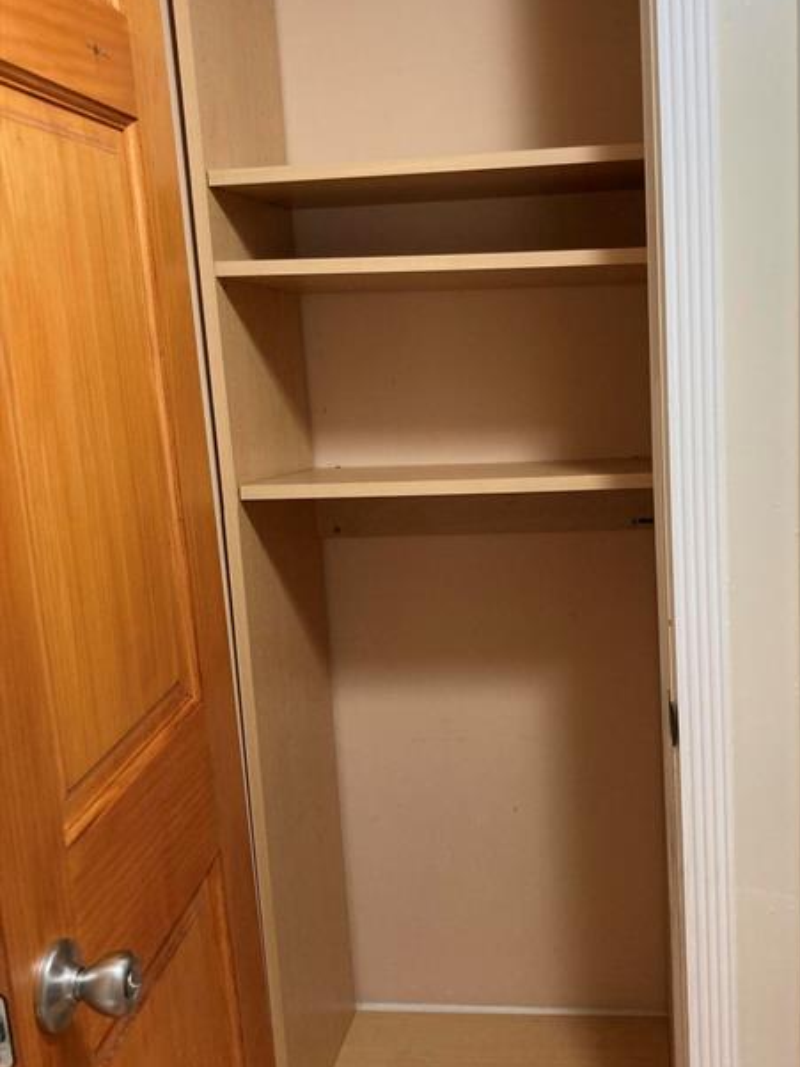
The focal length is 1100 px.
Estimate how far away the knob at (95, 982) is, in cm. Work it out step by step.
Edges: (35, 986), (142, 986)
Real size ≈ 8.4 cm
Size in the image = 142 − 35 = 107 px
Depth = focal length × real size / size in the image = 1100 × 8.4 / 107 = 86.4 cm
